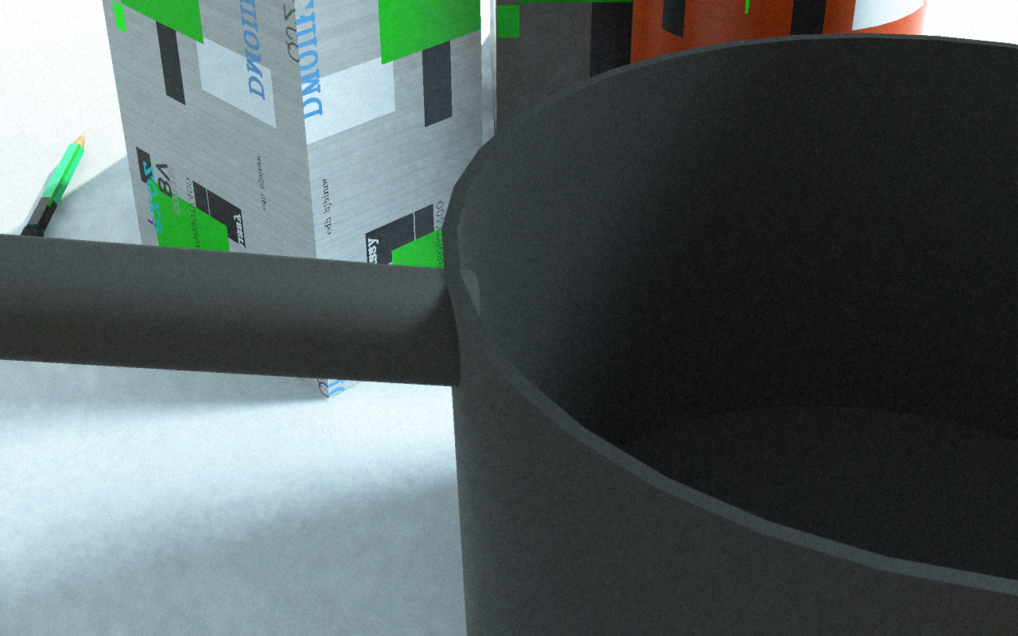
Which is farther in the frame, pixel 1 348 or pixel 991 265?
pixel 991 265

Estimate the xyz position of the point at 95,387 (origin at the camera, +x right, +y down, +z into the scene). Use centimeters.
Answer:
(-12.3, 2.1, 43.0)

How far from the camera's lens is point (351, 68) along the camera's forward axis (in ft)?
1.24

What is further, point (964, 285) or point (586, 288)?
point (964, 285)

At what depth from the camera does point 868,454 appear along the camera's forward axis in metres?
0.40

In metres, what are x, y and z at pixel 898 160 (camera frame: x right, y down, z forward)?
(0.101, -0.041, 0.373)

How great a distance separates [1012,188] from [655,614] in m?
0.19

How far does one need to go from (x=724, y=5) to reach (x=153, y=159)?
18.1 centimetres

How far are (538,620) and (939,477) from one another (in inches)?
6.77

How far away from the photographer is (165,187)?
44.9 cm

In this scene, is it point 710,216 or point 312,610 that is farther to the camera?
point 710,216

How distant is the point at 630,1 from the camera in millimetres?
487

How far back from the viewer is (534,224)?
0.33 meters

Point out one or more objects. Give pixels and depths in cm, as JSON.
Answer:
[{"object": "pencil", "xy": [55, 189], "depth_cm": 52.1}]

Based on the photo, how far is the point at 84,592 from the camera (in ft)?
1.17

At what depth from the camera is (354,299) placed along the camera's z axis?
0.834 ft

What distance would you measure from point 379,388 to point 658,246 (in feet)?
0.34

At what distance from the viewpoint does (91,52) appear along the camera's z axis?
0.64 m
